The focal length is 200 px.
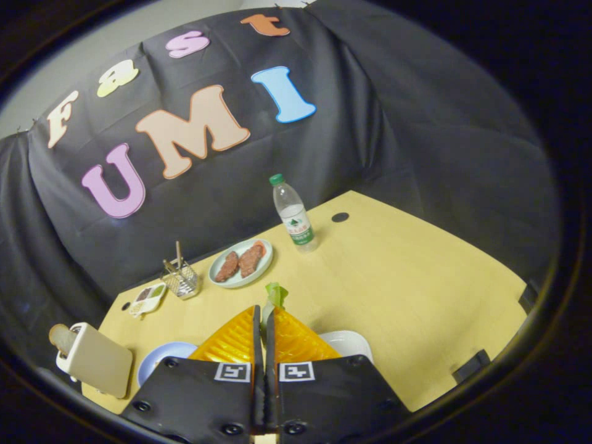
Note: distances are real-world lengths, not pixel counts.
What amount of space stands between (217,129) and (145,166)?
33.7cm

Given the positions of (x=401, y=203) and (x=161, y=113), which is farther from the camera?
(x=401, y=203)

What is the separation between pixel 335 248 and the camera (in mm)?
525

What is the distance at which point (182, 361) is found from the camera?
0.056m

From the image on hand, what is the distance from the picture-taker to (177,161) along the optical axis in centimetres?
65.3

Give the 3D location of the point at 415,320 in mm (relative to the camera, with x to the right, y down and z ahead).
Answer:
(206, 180, 251)

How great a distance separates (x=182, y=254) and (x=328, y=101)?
0.997 meters

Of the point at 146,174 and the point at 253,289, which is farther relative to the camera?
the point at 146,174

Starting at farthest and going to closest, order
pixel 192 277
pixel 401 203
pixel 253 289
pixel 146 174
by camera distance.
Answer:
pixel 401 203
pixel 146 174
pixel 192 277
pixel 253 289

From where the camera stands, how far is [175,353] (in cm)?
29.3

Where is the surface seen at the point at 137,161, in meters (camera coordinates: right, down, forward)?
(-0.617, -0.290, 0.591)

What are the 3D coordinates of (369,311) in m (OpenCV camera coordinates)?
(0.137, 0.179, 0.311)

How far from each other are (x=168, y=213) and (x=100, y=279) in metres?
0.596

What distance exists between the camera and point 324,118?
0.742 metres

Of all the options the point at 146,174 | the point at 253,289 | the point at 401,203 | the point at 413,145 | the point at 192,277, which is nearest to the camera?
the point at 253,289

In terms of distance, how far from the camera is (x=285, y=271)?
503 millimetres

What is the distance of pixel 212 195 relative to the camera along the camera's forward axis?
74.8 centimetres

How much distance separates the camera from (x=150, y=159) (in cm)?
60.8

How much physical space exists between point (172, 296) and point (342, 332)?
54.0 centimetres

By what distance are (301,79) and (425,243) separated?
0.843 metres

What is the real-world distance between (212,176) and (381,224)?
631 millimetres

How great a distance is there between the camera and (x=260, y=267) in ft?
1.628

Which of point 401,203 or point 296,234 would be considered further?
point 401,203
